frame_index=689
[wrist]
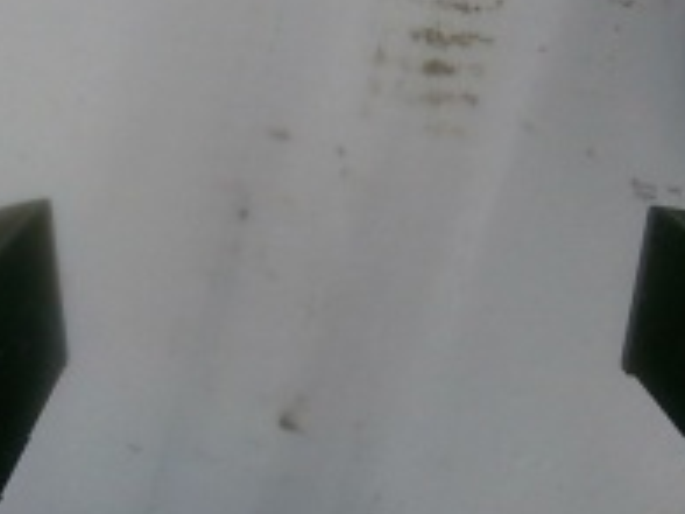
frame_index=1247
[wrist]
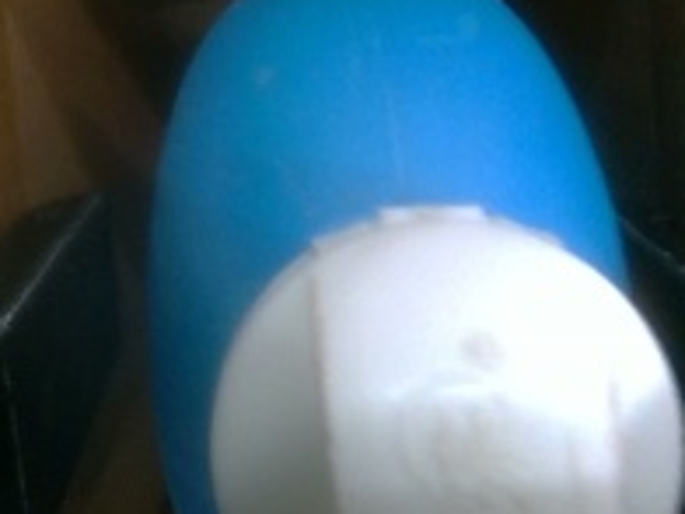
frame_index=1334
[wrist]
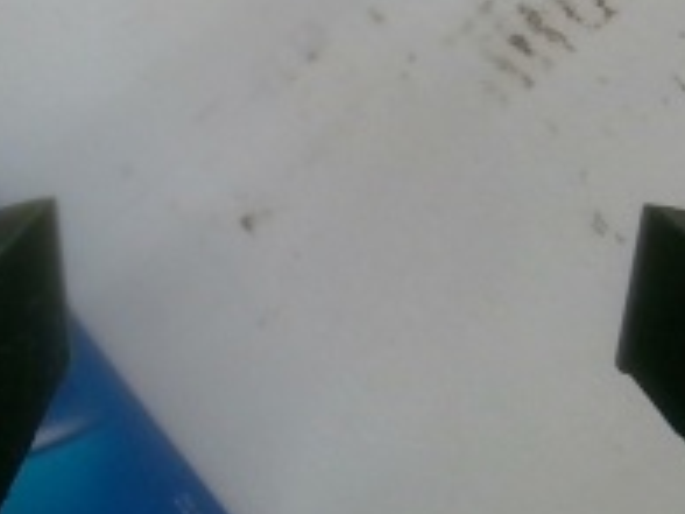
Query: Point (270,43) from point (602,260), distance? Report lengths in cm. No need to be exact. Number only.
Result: 16
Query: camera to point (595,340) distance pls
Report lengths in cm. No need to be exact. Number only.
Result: 32
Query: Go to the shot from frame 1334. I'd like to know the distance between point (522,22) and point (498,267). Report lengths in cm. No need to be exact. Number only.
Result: 10
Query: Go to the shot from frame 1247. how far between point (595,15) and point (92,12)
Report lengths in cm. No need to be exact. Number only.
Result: 9
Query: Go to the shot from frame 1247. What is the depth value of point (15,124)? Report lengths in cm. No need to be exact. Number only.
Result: 9
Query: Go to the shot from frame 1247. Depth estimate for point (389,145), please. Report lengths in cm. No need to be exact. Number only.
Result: 6
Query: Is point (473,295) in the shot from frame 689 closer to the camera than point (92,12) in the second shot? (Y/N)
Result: N
